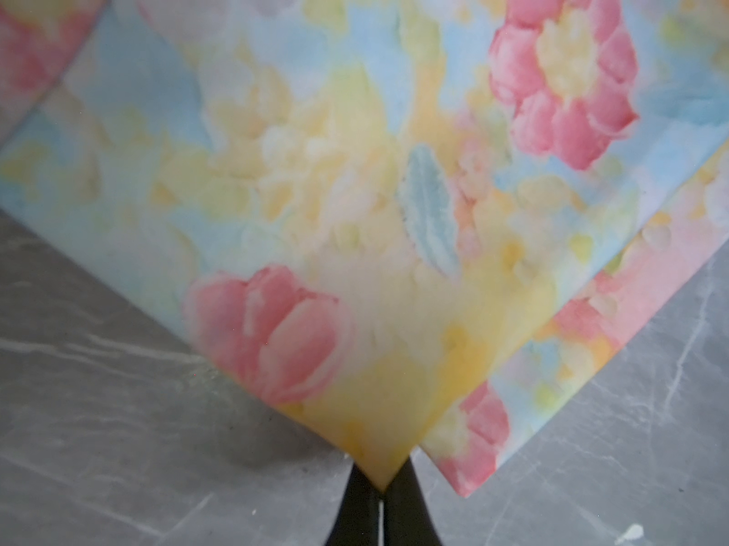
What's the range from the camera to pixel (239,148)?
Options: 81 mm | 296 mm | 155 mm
81 mm
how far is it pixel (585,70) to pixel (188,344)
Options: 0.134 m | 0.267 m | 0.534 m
0.134 m
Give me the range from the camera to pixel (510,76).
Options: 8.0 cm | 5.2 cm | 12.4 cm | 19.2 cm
8.0 cm
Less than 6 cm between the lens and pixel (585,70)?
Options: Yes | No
No
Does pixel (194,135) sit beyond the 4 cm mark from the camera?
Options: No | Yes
Yes
